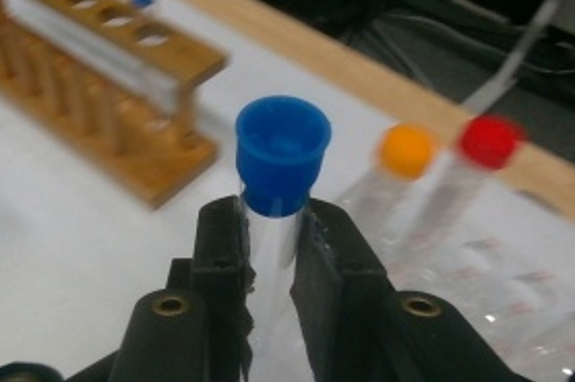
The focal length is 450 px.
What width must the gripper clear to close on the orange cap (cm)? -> 2.0 cm
